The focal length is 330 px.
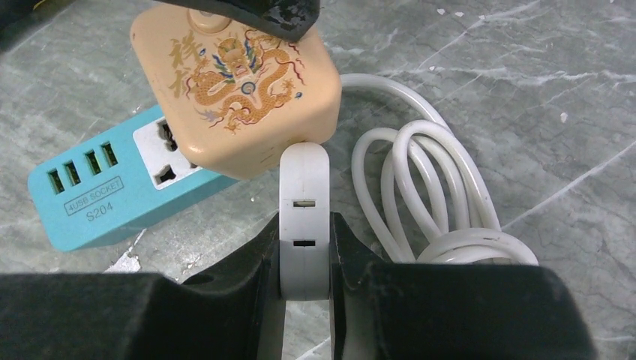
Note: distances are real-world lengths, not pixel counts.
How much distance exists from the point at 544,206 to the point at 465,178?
0.06 metres

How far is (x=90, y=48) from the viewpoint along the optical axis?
0.20m

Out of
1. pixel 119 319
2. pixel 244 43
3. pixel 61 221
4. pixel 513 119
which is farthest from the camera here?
pixel 513 119

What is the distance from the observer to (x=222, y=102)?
101 mm

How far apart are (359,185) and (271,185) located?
5.1 centimetres

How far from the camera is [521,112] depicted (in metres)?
0.18

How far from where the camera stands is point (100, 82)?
0.20m

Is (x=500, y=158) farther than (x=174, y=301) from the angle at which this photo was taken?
Yes

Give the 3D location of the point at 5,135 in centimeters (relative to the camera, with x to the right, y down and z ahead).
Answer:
(-20.0, -2.7, 20.2)

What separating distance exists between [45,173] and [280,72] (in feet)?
0.49

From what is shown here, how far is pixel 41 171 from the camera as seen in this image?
0.17 meters

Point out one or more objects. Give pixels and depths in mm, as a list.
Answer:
- flat white plug (304, 188): 106 mm
- blue power strip (97, 195): 165 mm
- tan cube socket (241, 90): 101 mm

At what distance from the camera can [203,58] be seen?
10.2cm

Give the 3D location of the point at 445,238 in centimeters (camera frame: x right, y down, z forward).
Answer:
(5.3, 2.6, 14.1)

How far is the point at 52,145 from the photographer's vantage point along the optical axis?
0.20 m

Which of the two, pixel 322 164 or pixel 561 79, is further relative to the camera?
pixel 561 79

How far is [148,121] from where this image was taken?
0.17 meters

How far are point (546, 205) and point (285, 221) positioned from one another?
0.16m
